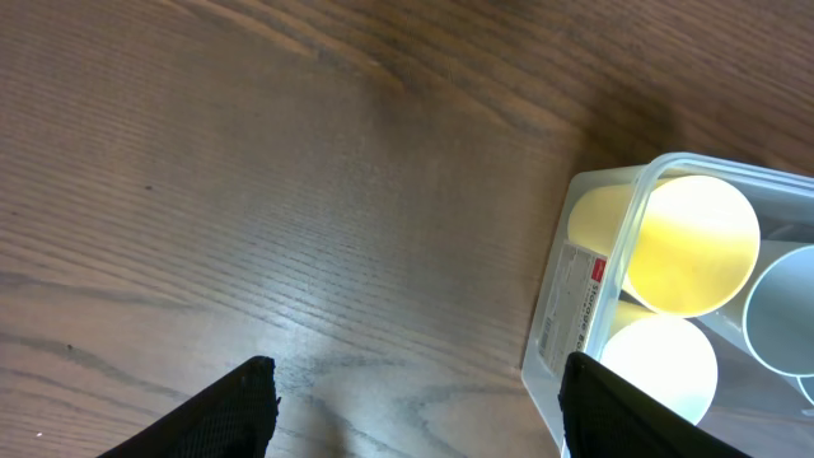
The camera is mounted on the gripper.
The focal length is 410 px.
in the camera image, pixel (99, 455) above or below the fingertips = below
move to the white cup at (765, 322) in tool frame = right 0.21 m, down 0.08 m, forward 0.12 m
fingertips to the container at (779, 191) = 0.22 m
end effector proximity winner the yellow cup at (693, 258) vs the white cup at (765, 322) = the yellow cup
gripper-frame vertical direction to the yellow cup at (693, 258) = down
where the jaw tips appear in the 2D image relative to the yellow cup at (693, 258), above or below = below
